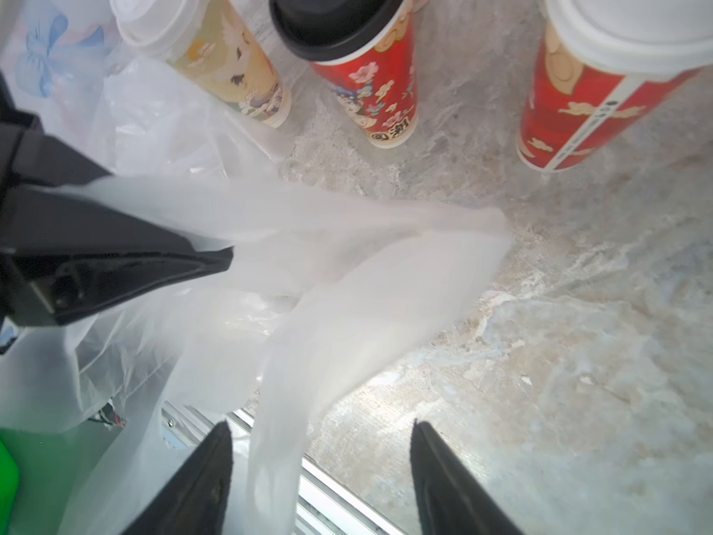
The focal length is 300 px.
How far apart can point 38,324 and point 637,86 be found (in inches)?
11.33

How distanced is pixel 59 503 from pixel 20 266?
0.664 metres

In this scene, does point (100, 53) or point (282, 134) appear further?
point (100, 53)

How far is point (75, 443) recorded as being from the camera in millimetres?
460

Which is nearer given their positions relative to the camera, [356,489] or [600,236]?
[600,236]

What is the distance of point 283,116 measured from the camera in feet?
1.216

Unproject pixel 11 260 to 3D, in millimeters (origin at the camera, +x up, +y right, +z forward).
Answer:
(2, -108, 83)

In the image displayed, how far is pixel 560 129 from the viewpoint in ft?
0.697

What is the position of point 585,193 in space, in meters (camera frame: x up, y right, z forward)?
(0.060, 0.198, 0.282)

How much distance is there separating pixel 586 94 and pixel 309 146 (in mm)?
272

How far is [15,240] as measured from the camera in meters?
0.080

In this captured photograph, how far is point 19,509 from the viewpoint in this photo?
1.624ft

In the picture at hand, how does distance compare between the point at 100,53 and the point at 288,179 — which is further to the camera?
the point at 100,53

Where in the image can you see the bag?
(359, 301)

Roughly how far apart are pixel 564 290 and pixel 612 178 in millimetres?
97

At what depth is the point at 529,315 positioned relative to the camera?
0.947 ft

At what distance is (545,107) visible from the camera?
7.91 inches

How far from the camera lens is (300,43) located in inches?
7.22
